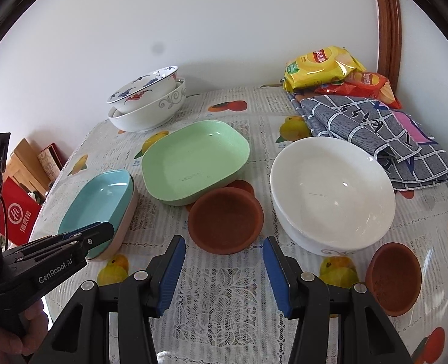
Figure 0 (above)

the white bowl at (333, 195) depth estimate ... 19 centimetres
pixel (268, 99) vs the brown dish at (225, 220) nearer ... The brown dish at (225, 220)
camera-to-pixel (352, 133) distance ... 17 centimetres
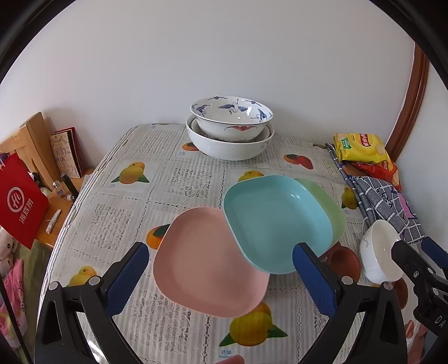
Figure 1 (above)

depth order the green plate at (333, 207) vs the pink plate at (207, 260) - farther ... The green plate
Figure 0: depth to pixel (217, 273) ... 16 centimetres
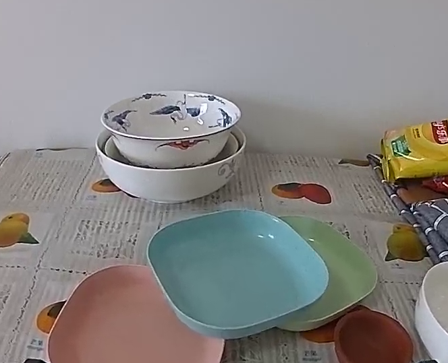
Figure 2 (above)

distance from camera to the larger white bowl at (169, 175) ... 46 centimetres
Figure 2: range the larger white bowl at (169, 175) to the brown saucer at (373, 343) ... 28 centimetres
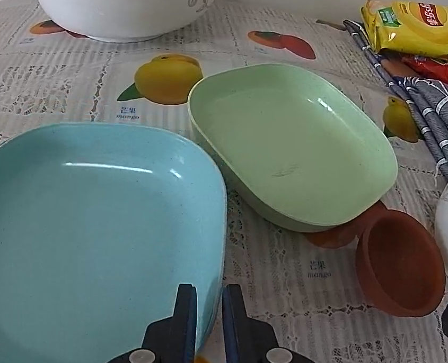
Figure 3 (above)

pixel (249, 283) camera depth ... 18 centimetres
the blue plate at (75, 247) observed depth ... 16 centimetres
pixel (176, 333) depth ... 8 centimetres
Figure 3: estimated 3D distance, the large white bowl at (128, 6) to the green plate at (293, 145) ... 18 centimetres
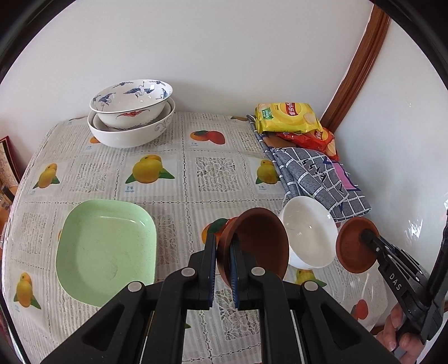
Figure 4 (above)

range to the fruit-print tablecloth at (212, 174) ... 33 centimetres
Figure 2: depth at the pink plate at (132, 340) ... 33 centimetres
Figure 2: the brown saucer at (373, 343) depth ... 32 centimetres
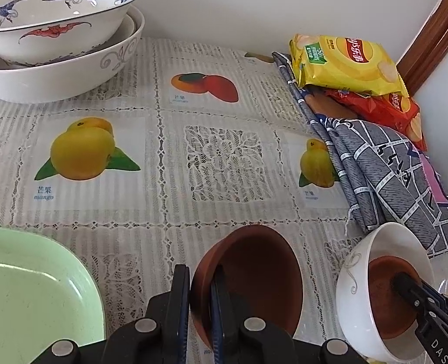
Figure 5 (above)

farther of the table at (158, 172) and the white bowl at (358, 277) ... The table
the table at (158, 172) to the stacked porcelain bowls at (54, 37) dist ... 15 centimetres
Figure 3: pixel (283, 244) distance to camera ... 19 centimetres
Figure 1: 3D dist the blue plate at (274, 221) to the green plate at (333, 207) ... 14 centimetres
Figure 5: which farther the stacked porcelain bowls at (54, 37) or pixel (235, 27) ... Pixel (235, 27)
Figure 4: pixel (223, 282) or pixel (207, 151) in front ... Pixel (223, 282)
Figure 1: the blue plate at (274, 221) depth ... 24 centimetres
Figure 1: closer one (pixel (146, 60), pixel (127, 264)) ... Pixel (127, 264)
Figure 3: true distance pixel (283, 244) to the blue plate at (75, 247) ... 12 centimetres
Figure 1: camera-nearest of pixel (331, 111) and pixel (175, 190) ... Pixel (175, 190)
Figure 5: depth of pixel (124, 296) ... 16 centimetres
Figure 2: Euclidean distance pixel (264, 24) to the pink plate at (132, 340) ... 48 centimetres
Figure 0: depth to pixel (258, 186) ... 22 centimetres
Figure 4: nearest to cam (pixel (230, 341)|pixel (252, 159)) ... Pixel (230, 341)
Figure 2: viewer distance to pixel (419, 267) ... 45 centimetres
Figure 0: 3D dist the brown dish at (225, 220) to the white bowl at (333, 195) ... 12 centimetres
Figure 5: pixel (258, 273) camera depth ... 14 centimetres
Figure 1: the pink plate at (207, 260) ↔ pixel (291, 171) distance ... 27 centimetres
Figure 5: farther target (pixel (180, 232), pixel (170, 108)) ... Pixel (170, 108)
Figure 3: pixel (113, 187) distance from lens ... 18 centimetres
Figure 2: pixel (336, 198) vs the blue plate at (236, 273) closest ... The blue plate at (236, 273)
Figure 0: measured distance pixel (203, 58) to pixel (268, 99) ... 21 centimetres
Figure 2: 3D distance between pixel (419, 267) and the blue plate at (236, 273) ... 23 centimetres
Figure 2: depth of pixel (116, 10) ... 57 centimetres
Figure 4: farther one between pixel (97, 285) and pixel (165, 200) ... Pixel (165, 200)
